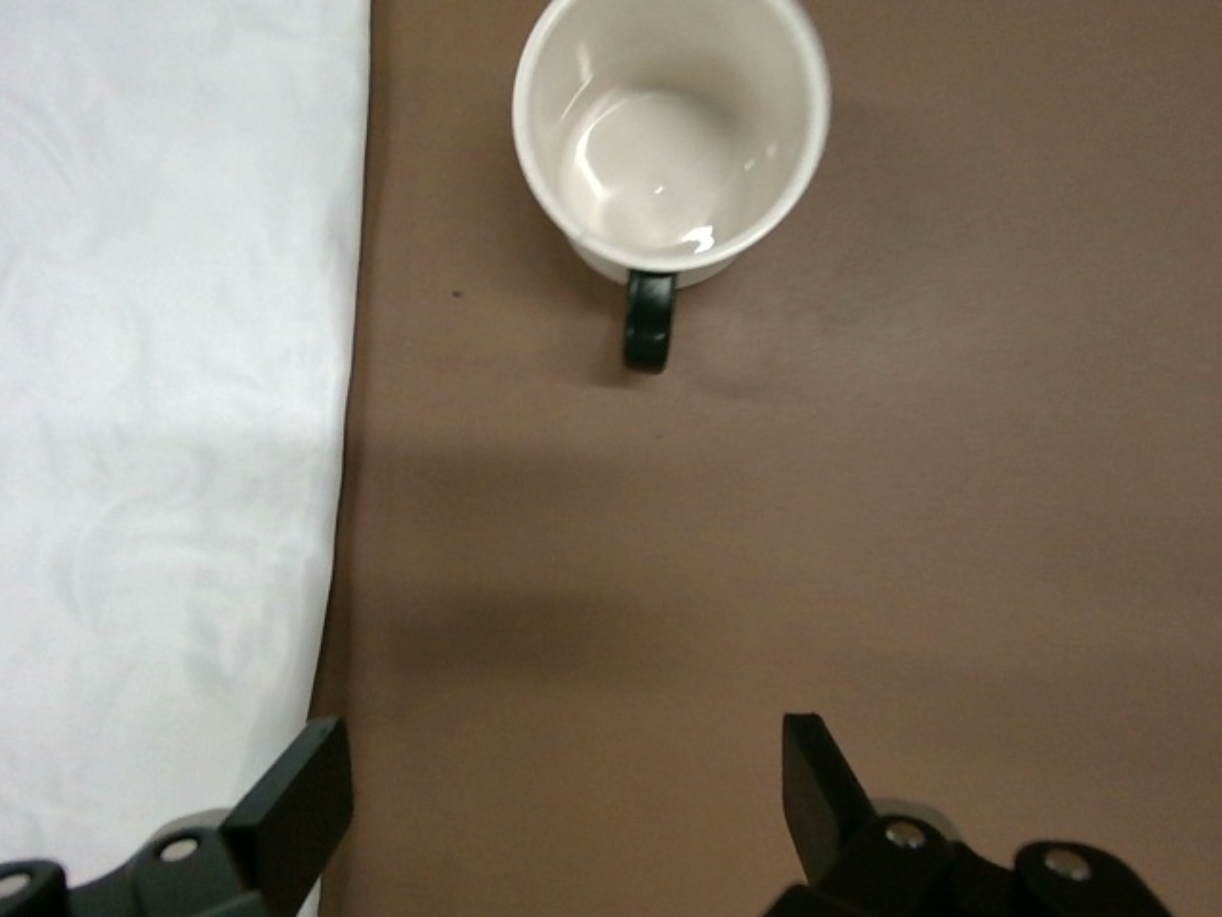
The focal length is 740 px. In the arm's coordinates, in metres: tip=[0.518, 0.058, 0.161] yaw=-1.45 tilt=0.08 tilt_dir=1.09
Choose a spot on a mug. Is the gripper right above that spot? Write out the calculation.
Mug: pixel (673, 115)
Spot straight below the gripper: (610, 574)
Error right in the image ≈ 0.029 m
Error up in the image ≈ 0.189 m
Image right, in the arm's axes = (cos(yaw), sin(yaw)) = (cos(-1.45), sin(-1.45)) = (0.121, -0.993)
Image up, in the arm's axes = (-sin(yaw), cos(yaw)) = (0.993, 0.121)
Move = error right · image right + error up · image up = 0.029 · (0.121, -0.993) + 0.189 · (0.993, 0.121) = (0.191, -0.006) m
Target = tip + move = (0.518, 0.058) + (0.191, -0.006) = (0.709, 0.052) m
Length of the move = √(0.191² + (-0.006)²) = 0.191 m
Lined up (within 0.02 m)? 0.191 ≥ 0.02, so no
